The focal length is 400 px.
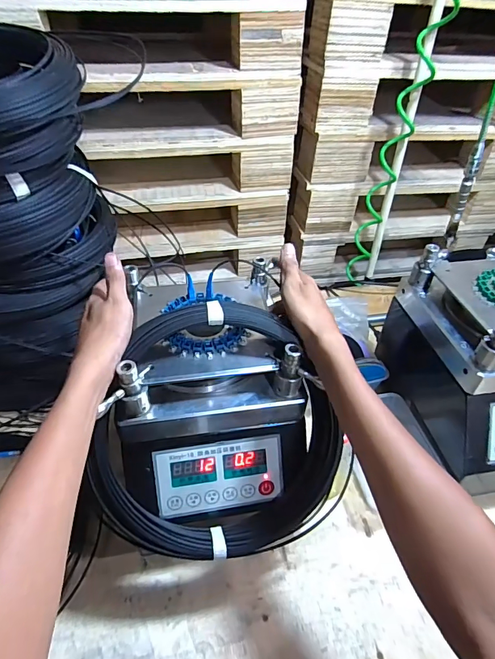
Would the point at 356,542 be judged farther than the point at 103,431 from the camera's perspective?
Yes

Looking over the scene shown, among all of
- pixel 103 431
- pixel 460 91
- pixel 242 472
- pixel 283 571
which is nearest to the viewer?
pixel 103 431

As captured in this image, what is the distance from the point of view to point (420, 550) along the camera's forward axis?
12.35 inches

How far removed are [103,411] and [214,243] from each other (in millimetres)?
680

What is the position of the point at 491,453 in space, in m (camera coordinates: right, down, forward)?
(0.336, 0.171, 0.555)

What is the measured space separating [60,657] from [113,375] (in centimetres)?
35.1

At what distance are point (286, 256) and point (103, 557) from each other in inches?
18.63

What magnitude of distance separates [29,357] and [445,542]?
2.214 ft

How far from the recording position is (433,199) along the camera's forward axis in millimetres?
1124

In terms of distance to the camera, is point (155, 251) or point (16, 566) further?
point (155, 251)

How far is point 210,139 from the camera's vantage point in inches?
33.58

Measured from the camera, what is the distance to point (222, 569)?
1.769 ft

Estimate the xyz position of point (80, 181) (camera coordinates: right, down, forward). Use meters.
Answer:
(-0.262, -0.233, 0.634)

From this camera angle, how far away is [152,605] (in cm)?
51.1

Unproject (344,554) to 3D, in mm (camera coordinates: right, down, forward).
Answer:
(135, 316, 565)

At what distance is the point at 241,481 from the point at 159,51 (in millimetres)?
1174

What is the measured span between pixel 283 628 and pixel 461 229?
1049mm

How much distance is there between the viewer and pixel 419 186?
3.295ft

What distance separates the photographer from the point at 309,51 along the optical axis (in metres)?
0.837

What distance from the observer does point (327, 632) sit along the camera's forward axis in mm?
500

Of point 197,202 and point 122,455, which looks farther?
point 197,202

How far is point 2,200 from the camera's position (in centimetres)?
55.4

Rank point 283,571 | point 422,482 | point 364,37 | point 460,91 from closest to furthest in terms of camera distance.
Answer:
point 422,482 < point 283,571 < point 364,37 < point 460,91
